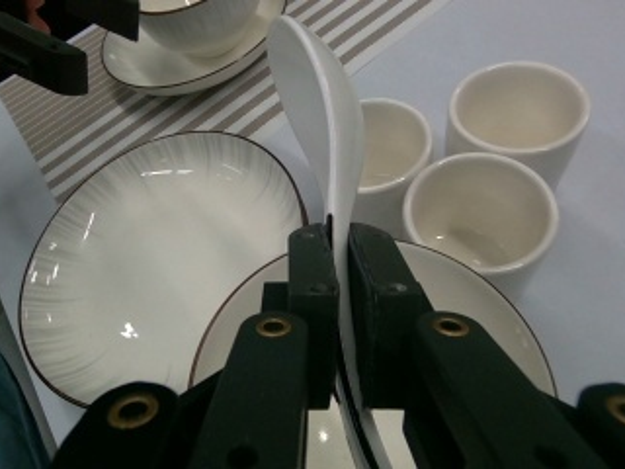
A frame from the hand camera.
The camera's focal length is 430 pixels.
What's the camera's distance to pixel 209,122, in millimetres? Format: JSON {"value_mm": 352}
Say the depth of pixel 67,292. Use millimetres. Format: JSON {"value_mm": 267}
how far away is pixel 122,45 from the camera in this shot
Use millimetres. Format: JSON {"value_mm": 400}
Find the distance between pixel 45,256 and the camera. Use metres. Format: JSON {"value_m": 0.270}
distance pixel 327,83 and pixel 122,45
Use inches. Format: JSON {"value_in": 15.1}
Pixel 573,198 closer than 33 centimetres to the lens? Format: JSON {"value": true}
